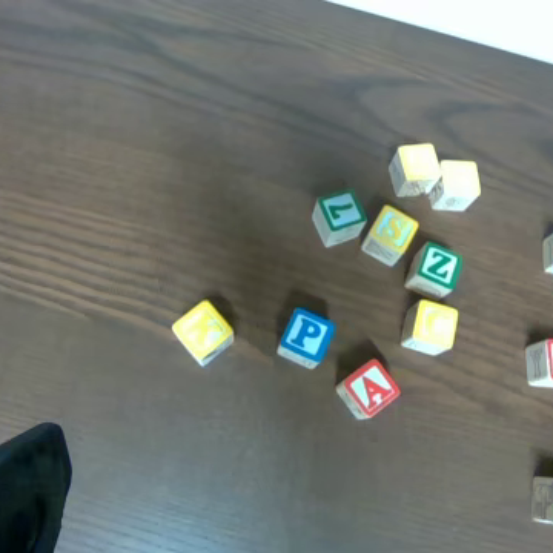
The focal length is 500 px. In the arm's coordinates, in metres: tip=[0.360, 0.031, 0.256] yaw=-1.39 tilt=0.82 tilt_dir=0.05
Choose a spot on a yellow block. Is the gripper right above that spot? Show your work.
Yellow block: pixel (201, 329)
Where the gripper would land: (250, 459)
Offset right in the image ≈ -0.038 m
Offset up in the image ≈ 0.082 m
Image right, in the arm's axes = (cos(yaw), sin(yaw)) = (cos(-1.39), sin(-1.39)) = (0.180, -0.984)
Image up, in the arm's axes = (-sin(yaw), cos(yaw)) = (0.984, 0.180)
Move = offset right · image right + offset up · image up = -0.038 · (0.180, -0.984) + 0.082 · (0.984, 0.180) = (0.074, 0.052) m
Target = tip + move = (0.360, 0.031) + (0.074, 0.052) = (0.434, 0.083) m
Length of the move = √(0.074² + 0.052²) = 0.090 m
Lined up (within 0.02 m)? 0.090 ≥ 0.02, so no
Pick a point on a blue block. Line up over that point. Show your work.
Blue block: pixel (311, 331)
Where the gripper would land: (250, 459)
Offset right in the image ≈ 0.037 m
Offset up in the image ≈ 0.085 m
Image right, in the arm's axes = (cos(yaw), sin(yaw)) = (cos(-1.39), sin(-1.39)) = (0.180, -0.984)
Image up, in the arm's axes = (-sin(yaw), cos(yaw)) = (0.984, 0.180)
Move = offset right · image right + offset up · image up = 0.037 · (0.180, -0.984) + 0.085 · (0.984, 0.180) = (0.090, -0.021) m
Target = tip + move = (0.360, 0.031) + (0.090, -0.021) = (0.450, 0.010) m
Length of the move = √(0.090² + (-0.021)²) = 0.092 m
Lined up before moving (within 0.02 m)? 0.092 ≥ 0.02, so no
